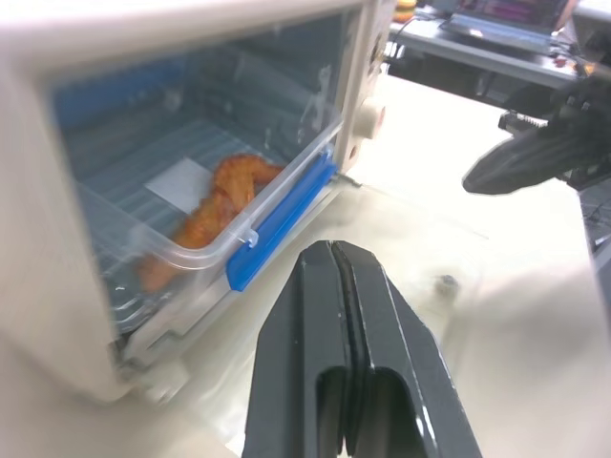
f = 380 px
(1) Seen from the camera, which is farther off, the point at (x=348, y=422) or the blue clip strip @ (x=283, y=222)? Return JSON.
Solution: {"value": "blue clip strip @ (x=283, y=222)"}
(2) How far away from the viewer does the point at (x=199, y=316) sit? [cm] Return JSON.
Solution: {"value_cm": 20.7}
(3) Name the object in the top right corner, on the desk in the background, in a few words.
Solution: an open laptop
(4) Can you tell how far the point at (x=133, y=17) is from the camera? [cm] Return JSON.
Solution: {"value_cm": 11.0}
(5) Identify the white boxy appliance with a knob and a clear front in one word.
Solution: oven
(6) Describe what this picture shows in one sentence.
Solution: A dark gripper points toward a white toaster oven on a pale tabletop, with what looks like a piece of fried chicken inside a clear container with a blue clip, and a cluttered desk in the background.
